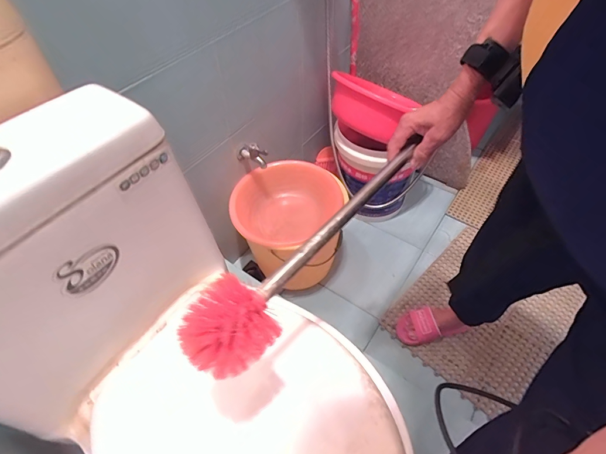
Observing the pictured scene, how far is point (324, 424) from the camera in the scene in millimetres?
474

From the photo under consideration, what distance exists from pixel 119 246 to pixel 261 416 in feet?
0.98

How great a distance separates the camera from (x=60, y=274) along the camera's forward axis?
0.41 meters

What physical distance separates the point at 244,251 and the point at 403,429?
87.7 cm

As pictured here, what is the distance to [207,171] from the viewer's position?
95.4 cm

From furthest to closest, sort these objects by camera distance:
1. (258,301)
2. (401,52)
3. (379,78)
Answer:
(379,78)
(401,52)
(258,301)

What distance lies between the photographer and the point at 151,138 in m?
0.44

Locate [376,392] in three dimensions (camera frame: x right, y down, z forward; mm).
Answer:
(104, 235, 494)

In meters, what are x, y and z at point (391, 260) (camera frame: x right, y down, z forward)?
(0.316, 0.117, 1.238)

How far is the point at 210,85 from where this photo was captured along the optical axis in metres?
0.86

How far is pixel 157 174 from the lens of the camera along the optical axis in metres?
0.47

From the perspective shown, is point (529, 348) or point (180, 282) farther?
point (529, 348)

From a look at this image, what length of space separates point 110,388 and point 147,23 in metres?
0.67

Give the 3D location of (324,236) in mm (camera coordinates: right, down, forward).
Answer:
(26, 11, 420)

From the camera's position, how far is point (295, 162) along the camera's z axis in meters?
1.13

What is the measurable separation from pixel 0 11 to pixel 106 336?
474 mm

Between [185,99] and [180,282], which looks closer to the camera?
[180,282]

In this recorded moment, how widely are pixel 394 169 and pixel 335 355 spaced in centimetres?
28.7

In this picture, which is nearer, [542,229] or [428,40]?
[542,229]

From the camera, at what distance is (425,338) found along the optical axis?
1.07 metres

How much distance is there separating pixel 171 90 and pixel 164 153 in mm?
386

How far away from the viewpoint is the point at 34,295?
1.304 feet

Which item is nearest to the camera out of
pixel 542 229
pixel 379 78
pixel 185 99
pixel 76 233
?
pixel 76 233
